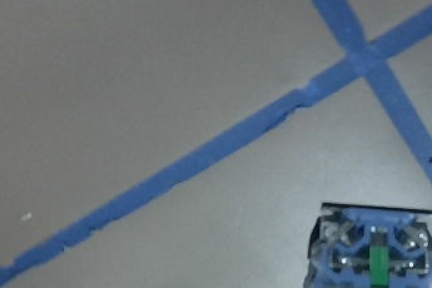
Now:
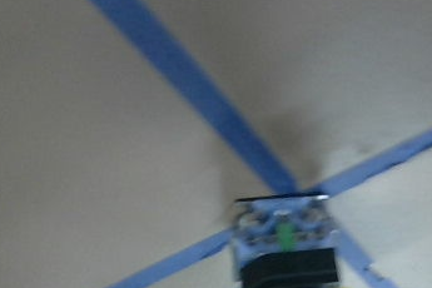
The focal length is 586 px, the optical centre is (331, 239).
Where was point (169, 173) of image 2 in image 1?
[240, 8]
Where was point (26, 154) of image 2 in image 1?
out of view
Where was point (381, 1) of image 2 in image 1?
out of view
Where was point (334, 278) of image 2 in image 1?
moved
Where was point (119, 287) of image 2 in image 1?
[178, 167]
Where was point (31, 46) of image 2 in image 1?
out of view
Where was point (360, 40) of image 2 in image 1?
out of view
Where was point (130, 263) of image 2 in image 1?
[192, 134]
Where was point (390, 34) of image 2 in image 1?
out of view
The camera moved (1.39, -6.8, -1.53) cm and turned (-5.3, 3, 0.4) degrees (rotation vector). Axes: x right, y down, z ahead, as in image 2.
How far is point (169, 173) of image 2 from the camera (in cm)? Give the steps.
Same point in image 1: (240, 8)
Lens distortion: small
Without the rotation = (240, 8) rotated by (5.3, -3, -0.4) degrees = (202, -59)
Disparity in y = -59 - 173 = -232 px
Pixels from centre = -59 - 239 = -298 px
Depth = (focal length * move down - pixels from centre * move ahead) / disparity = (586 * (-6.8) - (-298) * (-1.53)) / (-232) = (-3984.8 - 455.94) / (-232) = -4440.74 / (-232) = 19.1 cm
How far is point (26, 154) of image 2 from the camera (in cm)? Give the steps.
Same point in image 1: out of view, so can't triangulate
Depth by eye: about 17.6 cm
